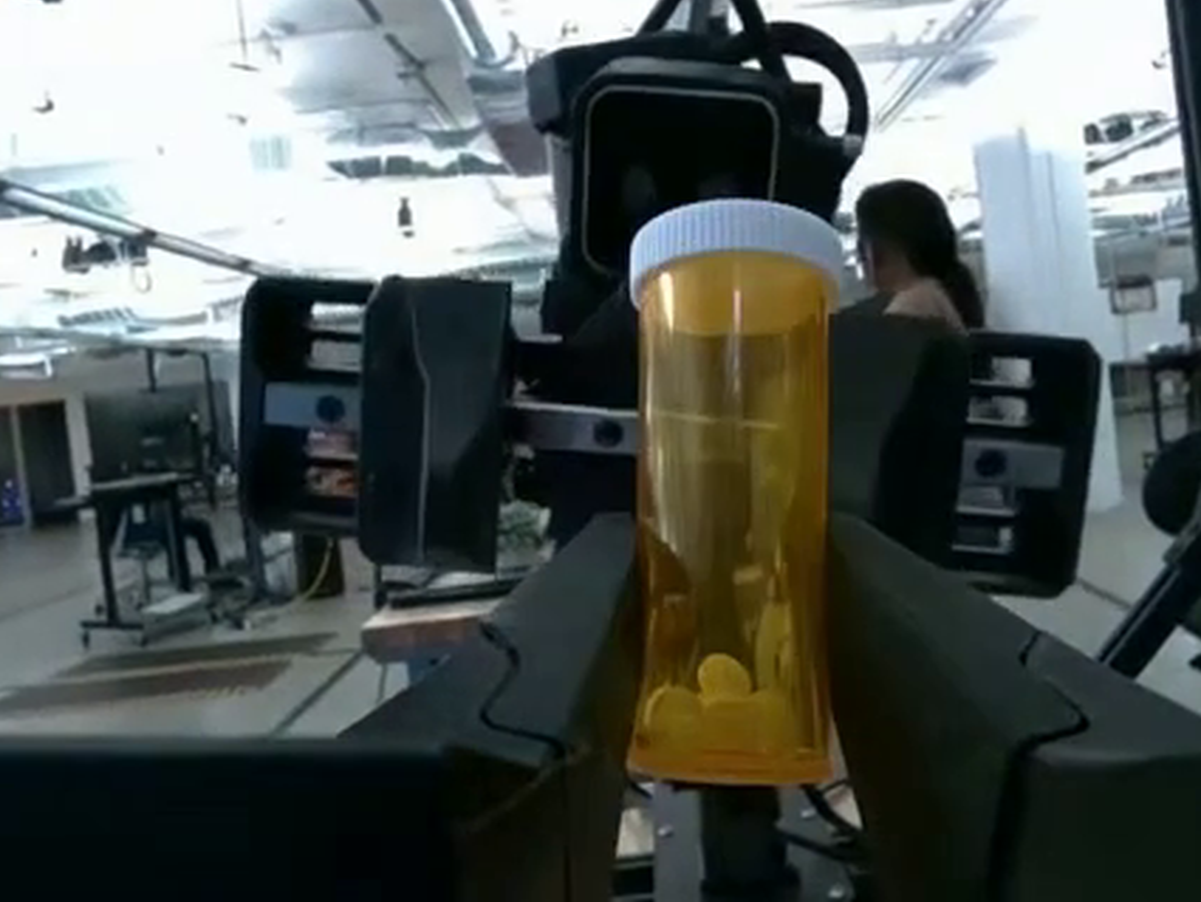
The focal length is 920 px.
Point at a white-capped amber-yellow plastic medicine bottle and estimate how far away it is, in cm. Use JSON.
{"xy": [733, 496], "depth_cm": 9.5}
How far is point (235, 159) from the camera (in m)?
4.807
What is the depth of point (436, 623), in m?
1.560
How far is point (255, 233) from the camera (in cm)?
530.7
